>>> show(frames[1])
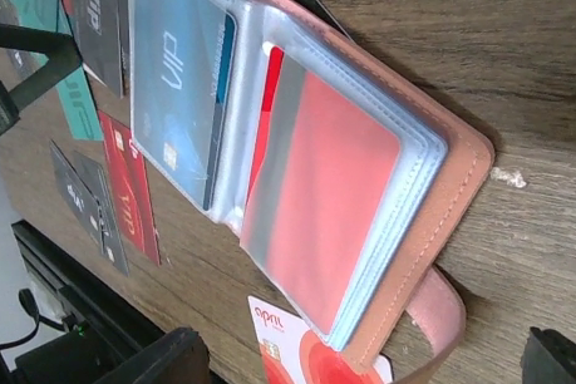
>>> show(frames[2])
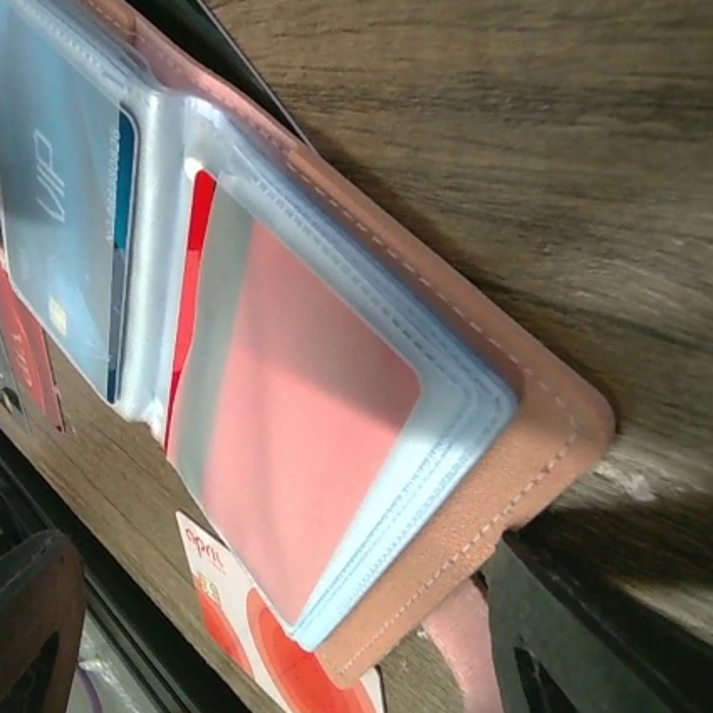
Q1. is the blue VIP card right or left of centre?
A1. Left.

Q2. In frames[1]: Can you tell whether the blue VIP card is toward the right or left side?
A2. Left.

